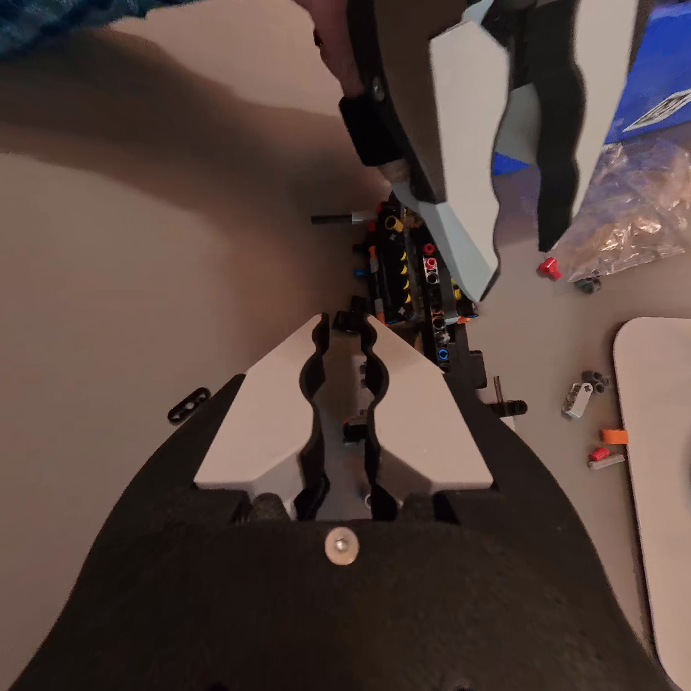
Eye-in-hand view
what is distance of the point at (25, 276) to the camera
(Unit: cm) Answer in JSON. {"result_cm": 15.4}
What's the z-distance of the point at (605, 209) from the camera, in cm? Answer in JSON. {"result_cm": 21.0}
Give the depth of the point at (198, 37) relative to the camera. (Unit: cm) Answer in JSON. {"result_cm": 19.1}
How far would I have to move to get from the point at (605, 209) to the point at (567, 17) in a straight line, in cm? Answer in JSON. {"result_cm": 17.6}
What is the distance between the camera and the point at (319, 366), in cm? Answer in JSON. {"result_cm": 10.4}
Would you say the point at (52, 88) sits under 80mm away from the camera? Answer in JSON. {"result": false}
